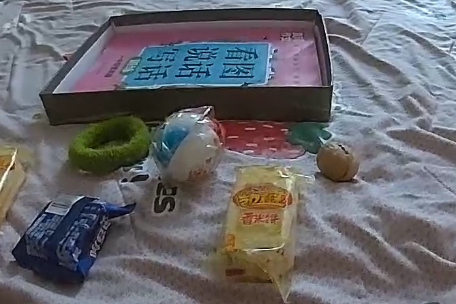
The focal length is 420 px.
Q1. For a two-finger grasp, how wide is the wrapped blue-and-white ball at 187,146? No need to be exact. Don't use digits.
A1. Fifty-two millimetres.

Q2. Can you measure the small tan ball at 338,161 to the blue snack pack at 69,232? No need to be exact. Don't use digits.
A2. One hundred ninety-five millimetres.

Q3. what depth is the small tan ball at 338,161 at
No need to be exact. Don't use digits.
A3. Three hundred two millimetres.

